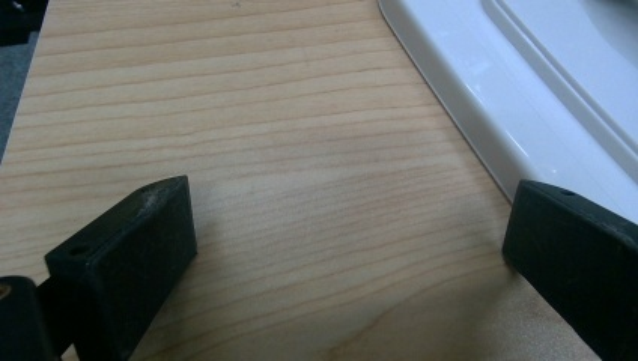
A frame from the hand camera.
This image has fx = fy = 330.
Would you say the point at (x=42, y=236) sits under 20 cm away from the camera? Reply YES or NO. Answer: YES
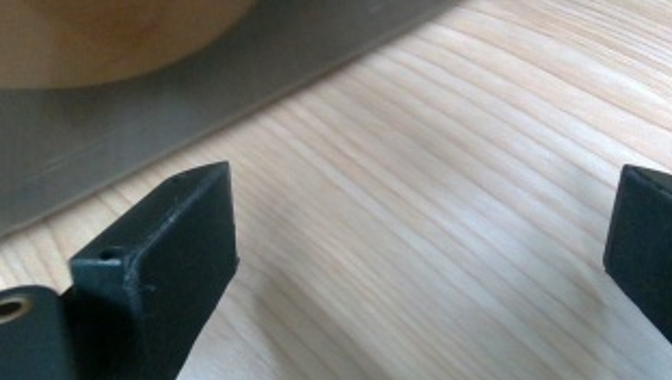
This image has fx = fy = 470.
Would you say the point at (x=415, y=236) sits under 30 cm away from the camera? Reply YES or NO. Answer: YES
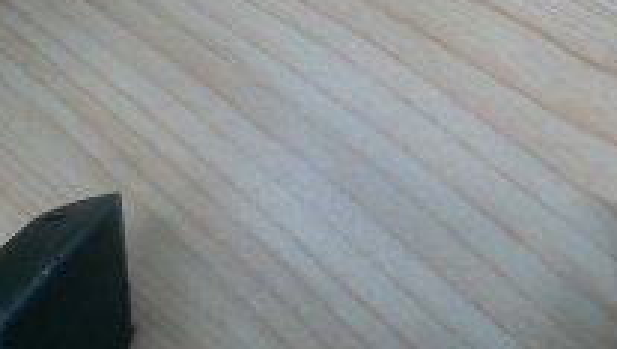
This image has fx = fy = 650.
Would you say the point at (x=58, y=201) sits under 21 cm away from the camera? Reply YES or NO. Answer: YES
